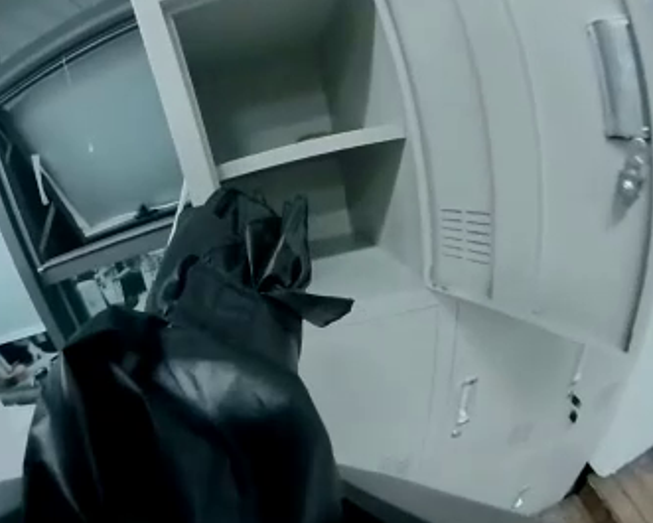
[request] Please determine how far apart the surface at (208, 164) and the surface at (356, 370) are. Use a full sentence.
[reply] Between the surface at (208, 164) and the surface at (356, 370), the distance is 34.0 centimetres.
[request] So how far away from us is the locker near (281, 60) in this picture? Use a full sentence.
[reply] In camera coordinates, the locker near (281, 60) has a depth of 66.8 centimetres.
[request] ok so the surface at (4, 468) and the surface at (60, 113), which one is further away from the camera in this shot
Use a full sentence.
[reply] Ranking the surface at (4, 468) and the surface at (60, 113) by depth, the farther comes out as the surface at (60, 113).
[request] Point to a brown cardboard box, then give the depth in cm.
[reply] No brown cardboard box in view, so I can't say.
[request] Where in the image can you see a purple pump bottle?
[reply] I can't tell, because I don't see any purple pump bottle.
